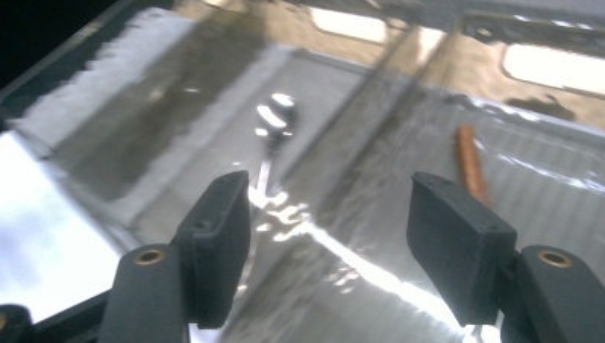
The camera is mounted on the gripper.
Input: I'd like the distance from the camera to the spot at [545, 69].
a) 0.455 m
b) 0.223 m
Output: b
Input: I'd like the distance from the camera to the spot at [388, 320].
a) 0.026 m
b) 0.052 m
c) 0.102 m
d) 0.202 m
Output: d
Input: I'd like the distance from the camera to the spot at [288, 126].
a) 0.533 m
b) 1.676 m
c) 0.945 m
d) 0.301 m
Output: d
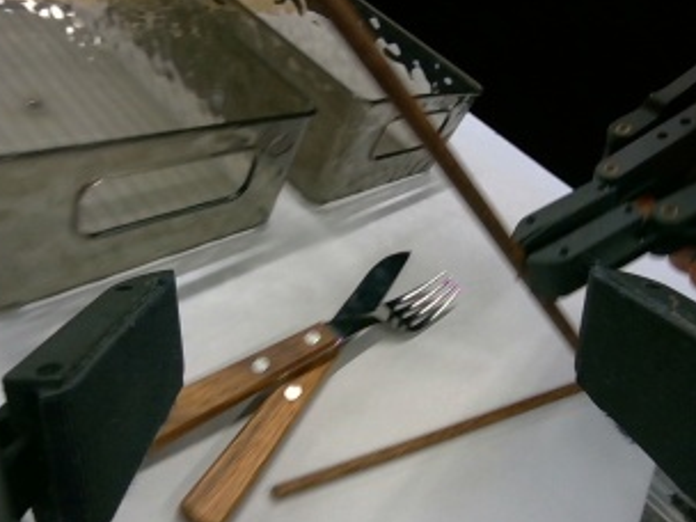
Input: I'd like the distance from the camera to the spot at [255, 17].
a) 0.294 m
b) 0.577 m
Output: a
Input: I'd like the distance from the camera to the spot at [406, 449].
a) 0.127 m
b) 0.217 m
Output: b
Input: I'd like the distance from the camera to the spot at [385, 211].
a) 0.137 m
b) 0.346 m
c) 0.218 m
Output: b
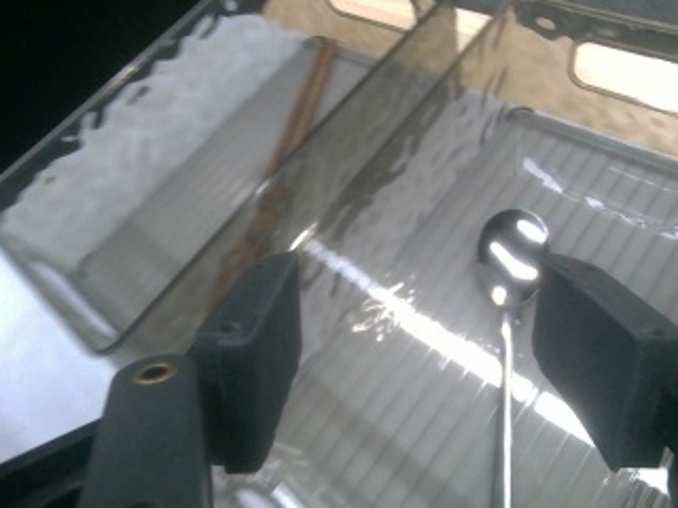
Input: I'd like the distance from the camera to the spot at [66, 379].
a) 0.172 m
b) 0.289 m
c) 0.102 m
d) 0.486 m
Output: b
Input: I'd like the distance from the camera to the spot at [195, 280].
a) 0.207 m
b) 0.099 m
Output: a
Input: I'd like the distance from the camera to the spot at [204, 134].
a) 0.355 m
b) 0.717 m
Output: a
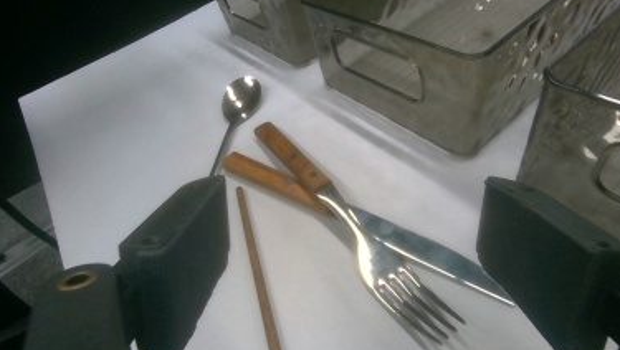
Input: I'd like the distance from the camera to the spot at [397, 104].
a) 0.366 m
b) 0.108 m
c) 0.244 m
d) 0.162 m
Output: c
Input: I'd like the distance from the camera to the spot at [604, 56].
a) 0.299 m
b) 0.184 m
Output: b
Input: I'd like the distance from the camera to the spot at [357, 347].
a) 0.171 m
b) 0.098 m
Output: a
